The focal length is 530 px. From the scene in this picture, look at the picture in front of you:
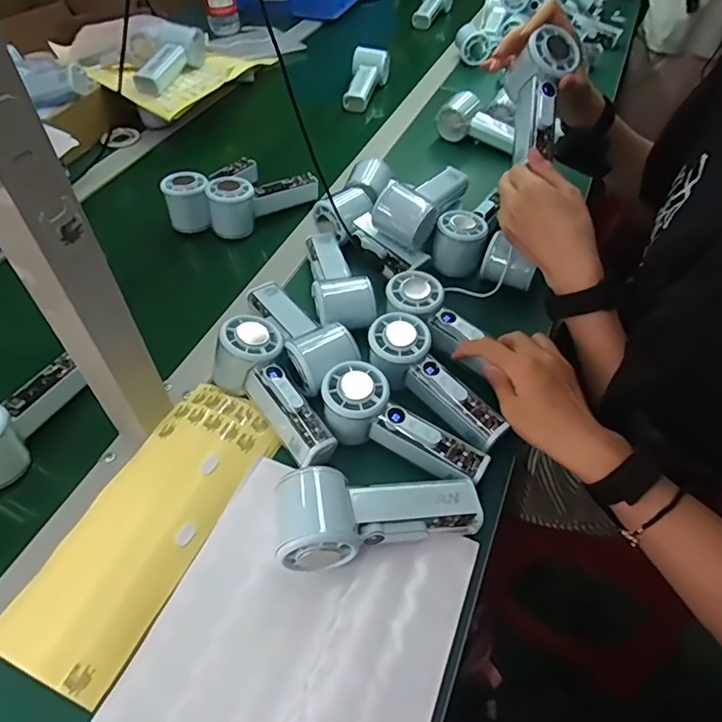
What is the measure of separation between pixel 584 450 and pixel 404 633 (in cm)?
19.5

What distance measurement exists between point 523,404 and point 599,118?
1.273 ft

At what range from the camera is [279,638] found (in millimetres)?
364

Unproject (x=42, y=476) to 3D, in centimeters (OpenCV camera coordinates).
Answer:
(-29.8, 10.8, 49.4)

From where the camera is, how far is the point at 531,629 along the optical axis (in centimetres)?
90.6

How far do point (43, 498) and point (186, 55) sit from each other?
2.265ft

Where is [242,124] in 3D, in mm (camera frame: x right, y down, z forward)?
(-216, -434, 968)

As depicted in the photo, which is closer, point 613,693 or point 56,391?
point 56,391

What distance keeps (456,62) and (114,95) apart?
0.588 meters

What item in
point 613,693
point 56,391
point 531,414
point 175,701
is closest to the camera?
point 175,701

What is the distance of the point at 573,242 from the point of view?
1.549 feet

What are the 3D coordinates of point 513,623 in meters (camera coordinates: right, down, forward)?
(0.265, 0.457, 0.919)

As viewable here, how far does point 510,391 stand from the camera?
17.94 inches

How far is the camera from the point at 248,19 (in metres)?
1.100

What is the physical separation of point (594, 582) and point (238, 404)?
686 millimetres

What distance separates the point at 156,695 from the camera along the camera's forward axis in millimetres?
341

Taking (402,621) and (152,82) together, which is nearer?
(402,621)

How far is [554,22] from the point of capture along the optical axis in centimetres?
53.0

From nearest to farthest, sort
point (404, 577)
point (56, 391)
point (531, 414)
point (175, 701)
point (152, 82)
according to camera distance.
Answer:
point (175, 701), point (404, 577), point (531, 414), point (56, 391), point (152, 82)

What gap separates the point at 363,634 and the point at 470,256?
412mm

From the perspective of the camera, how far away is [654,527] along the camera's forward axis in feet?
1.282

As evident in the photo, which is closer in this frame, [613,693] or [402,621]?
[402,621]

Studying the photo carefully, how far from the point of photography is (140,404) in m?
0.443
